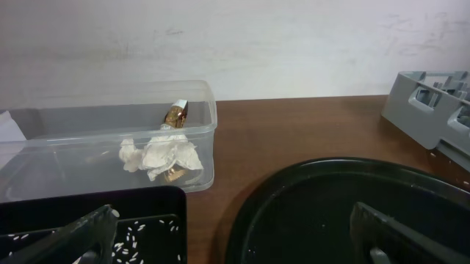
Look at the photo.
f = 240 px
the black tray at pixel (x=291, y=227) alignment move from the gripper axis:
6.8 centimeters to the right; 15.8 centimeters down
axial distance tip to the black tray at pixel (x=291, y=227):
13.7 centimeters
